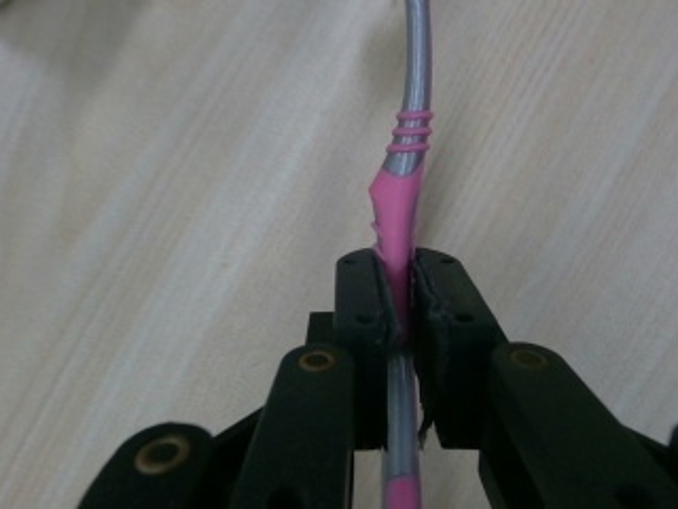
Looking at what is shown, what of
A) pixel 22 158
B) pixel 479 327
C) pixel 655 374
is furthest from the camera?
pixel 22 158

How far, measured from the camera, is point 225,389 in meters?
0.140

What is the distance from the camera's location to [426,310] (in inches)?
3.29

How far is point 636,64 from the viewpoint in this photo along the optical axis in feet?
0.409

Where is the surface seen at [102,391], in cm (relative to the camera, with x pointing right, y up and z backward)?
(-7.3, -4.2, -14.4)

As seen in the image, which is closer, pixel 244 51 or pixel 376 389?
pixel 376 389

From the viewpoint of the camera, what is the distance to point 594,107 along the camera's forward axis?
0.414 feet

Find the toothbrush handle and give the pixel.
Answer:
(399, 196)

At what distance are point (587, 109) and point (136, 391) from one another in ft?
0.515

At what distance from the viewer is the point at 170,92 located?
140 mm

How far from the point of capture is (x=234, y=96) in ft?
0.453

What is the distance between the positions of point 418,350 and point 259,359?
0.063 meters

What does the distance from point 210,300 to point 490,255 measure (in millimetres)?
83

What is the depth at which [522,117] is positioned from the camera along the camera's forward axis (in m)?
0.128

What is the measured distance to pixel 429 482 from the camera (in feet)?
0.424

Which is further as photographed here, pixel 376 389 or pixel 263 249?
pixel 263 249

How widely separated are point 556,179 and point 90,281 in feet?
0.467

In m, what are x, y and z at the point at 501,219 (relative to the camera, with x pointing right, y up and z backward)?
(0.046, 0.010, -0.130)
